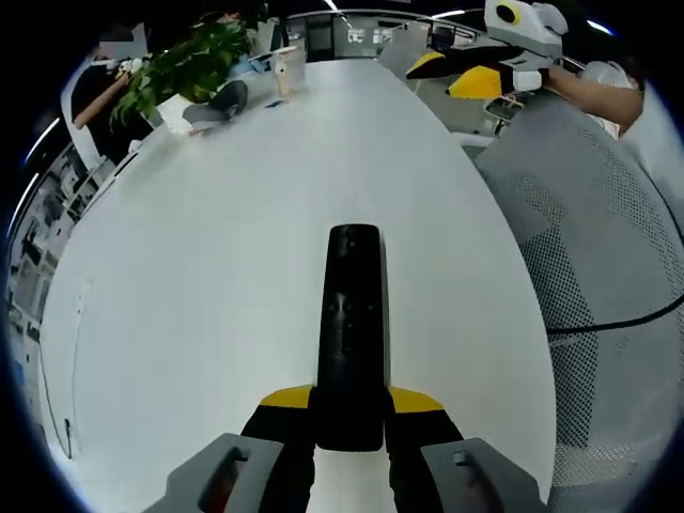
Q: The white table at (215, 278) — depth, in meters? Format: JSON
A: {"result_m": 0.163}
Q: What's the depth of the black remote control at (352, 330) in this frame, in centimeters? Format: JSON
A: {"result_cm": 11.8}
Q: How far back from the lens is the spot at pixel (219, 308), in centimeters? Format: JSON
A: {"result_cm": 15.0}
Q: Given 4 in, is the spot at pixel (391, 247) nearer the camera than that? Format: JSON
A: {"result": false}
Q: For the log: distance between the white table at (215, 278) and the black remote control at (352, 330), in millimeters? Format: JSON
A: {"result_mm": 126}
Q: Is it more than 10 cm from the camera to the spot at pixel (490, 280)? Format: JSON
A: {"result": true}
